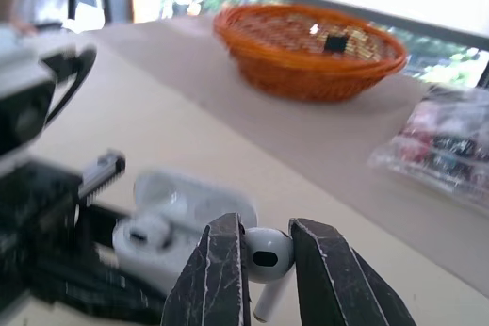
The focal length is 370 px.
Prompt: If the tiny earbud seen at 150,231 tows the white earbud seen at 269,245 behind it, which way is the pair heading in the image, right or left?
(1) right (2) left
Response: 2

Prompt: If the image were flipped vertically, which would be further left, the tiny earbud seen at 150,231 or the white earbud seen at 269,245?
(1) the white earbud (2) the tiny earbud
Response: 2

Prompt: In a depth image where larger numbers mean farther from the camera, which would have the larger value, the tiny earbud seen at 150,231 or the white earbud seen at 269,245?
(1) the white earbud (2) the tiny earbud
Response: 2

